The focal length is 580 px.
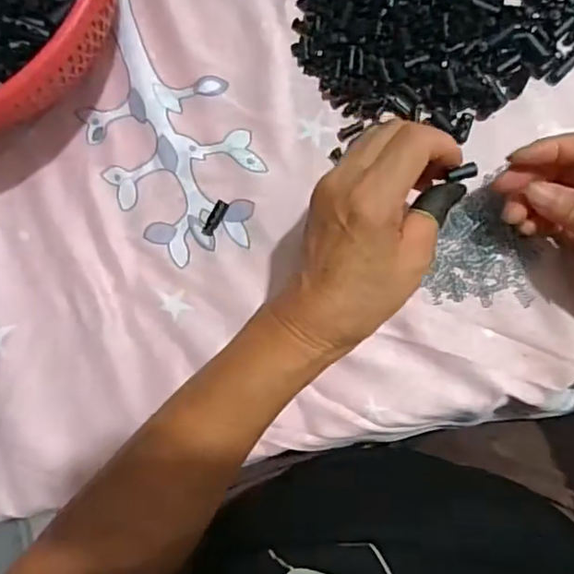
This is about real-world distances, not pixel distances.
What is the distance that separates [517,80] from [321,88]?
13.3cm

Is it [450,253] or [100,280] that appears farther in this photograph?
[100,280]

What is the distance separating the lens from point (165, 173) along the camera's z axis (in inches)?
16.99

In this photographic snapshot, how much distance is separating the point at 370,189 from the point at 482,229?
12.7 cm

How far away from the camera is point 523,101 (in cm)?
38.1

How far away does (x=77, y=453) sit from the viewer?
0.41 metres

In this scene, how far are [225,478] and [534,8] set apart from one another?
0.36 metres

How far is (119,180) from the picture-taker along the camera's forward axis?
1.434 ft

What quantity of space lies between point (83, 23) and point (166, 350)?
0.699 ft

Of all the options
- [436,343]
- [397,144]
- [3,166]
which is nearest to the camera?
[397,144]

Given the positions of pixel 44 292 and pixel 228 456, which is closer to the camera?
pixel 228 456

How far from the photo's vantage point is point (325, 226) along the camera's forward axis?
298 mm

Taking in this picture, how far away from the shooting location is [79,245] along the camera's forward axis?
17.09 inches

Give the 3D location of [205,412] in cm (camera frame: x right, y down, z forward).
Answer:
(-4.3, 6.7, 30.8)

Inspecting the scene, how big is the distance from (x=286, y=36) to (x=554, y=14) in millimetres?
183

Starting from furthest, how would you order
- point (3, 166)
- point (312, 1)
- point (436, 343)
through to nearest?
point (3, 166) > point (312, 1) > point (436, 343)

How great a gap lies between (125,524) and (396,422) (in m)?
0.17

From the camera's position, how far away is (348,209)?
0.29 meters

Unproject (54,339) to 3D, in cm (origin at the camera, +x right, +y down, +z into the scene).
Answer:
(-16.6, 3.8, 42.5)

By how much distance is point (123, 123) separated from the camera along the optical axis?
439mm

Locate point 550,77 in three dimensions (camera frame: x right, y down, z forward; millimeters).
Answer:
(176, -140, 378)

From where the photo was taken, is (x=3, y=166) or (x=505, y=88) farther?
(x=3, y=166)

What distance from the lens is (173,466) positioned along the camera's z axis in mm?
314
